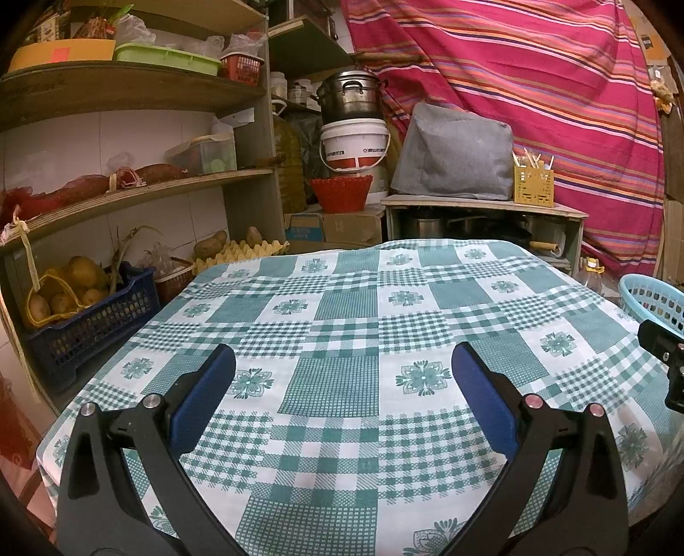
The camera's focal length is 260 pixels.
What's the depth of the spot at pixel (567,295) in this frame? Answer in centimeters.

28.2 cm

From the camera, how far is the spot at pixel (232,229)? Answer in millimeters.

990 mm

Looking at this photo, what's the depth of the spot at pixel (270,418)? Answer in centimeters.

18.1 cm

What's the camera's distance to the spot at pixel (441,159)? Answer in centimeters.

85.7 cm

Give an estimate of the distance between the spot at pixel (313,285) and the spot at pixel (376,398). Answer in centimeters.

25.4 cm

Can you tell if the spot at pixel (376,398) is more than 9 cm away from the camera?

yes

